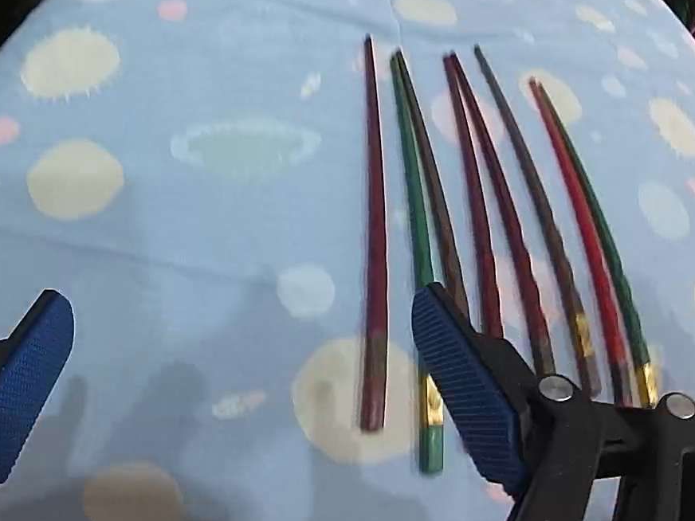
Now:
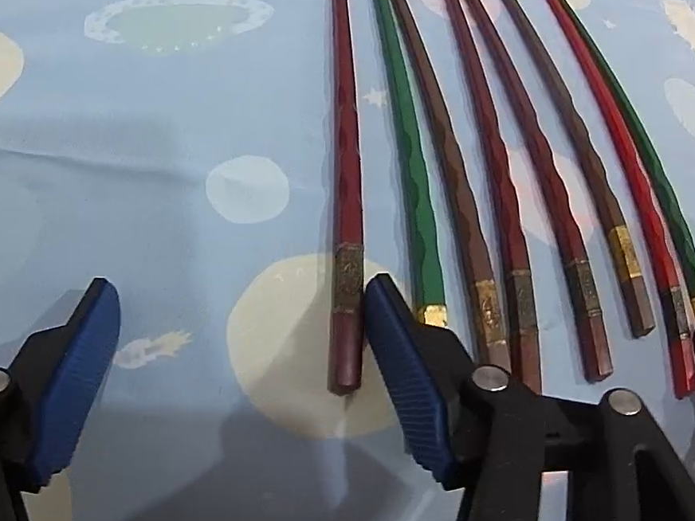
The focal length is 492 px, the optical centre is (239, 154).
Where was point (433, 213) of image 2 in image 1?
hidden
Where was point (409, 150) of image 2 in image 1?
[421, 260]
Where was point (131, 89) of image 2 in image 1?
[214, 208]
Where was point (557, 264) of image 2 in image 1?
[527, 345]
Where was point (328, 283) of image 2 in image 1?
[362, 359]
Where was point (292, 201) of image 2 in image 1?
[337, 300]
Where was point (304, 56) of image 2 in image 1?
[345, 183]
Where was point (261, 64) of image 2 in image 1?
[313, 189]
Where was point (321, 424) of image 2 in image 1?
[354, 454]
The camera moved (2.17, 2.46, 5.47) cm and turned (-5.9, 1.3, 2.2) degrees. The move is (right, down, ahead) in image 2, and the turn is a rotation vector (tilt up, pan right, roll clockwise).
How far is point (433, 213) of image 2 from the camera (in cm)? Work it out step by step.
In image 1: hidden, so can't triangulate
Estimated depth ~ 14.0 cm
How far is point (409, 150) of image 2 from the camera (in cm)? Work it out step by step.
In image 1: (421, 260)
Lens distortion: too large to triangulate
Estimated depth ~ 15.3 cm
